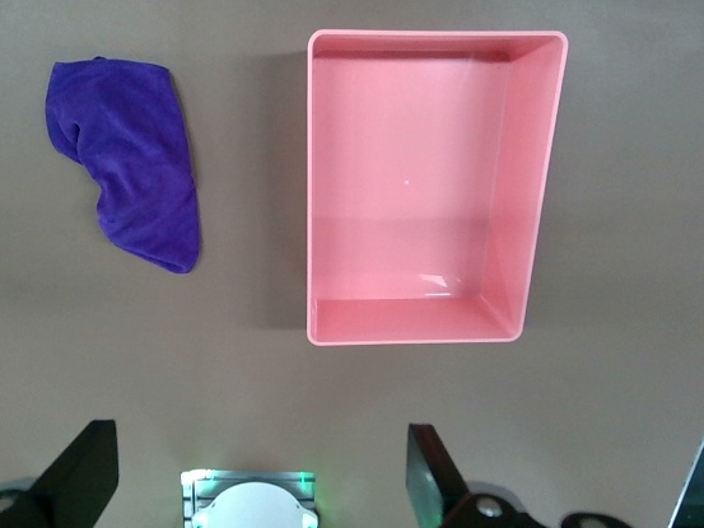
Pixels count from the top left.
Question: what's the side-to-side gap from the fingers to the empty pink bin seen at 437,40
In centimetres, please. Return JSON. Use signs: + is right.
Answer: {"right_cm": 14.7}

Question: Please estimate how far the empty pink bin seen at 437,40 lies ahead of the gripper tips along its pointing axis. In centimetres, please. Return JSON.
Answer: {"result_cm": 33.6}

